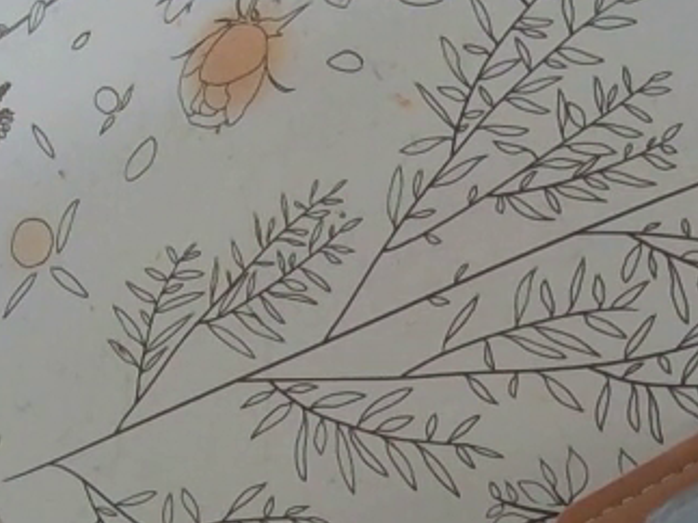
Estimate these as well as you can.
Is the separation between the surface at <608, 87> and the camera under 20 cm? Yes.
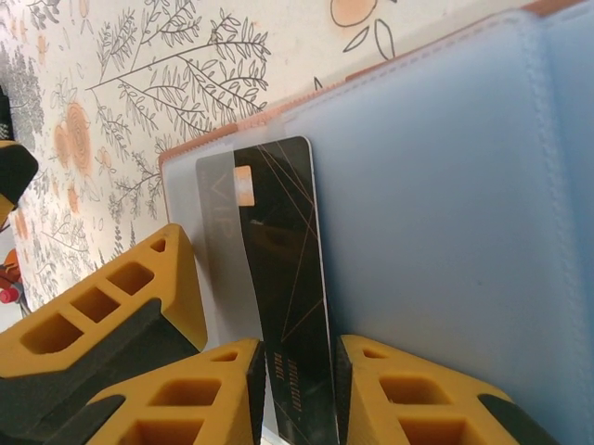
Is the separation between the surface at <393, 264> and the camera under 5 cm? No.
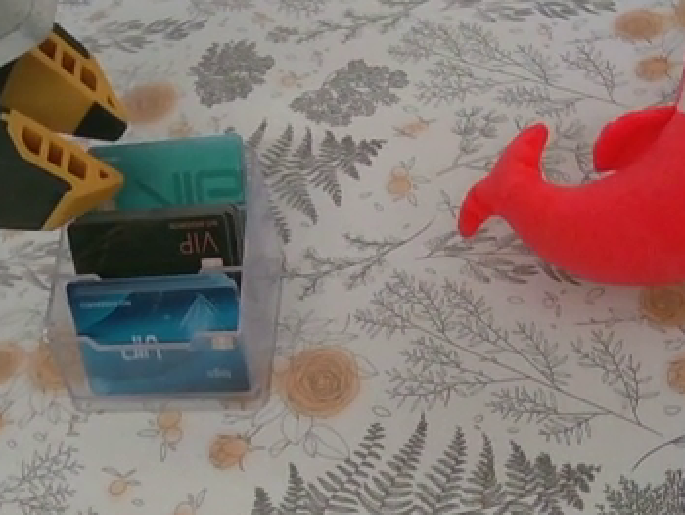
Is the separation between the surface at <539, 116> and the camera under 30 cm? No.
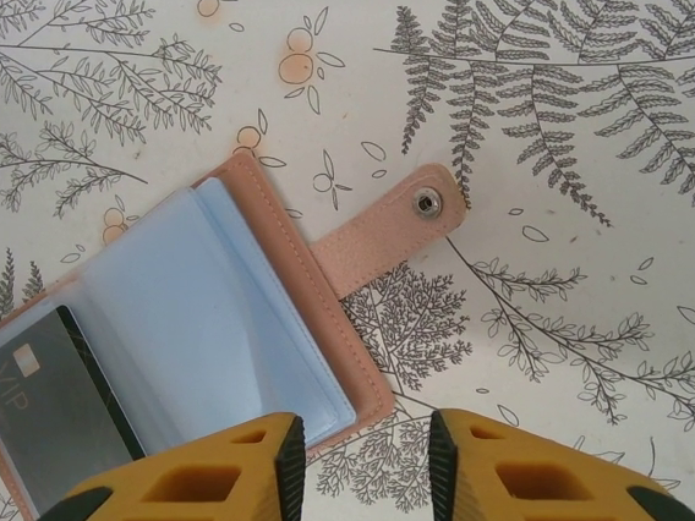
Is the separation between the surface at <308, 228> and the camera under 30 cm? Yes.
